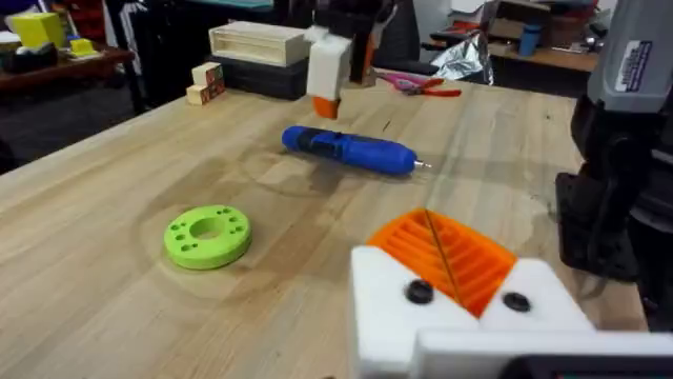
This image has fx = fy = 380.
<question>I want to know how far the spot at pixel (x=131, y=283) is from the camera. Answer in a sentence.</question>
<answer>Its depth is about 367 millimetres.</answer>
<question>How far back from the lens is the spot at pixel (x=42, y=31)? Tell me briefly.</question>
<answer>Roughly 1282 millimetres.</answer>
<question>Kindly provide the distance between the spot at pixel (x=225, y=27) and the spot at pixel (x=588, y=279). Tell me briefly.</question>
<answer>Close to 778 millimetres.</answer>
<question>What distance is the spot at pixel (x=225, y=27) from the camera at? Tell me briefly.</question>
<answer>Looks like 809 millimetres.</answer>
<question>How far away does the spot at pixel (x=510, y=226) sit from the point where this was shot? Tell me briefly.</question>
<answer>Close to 459 millimetres.</answer>
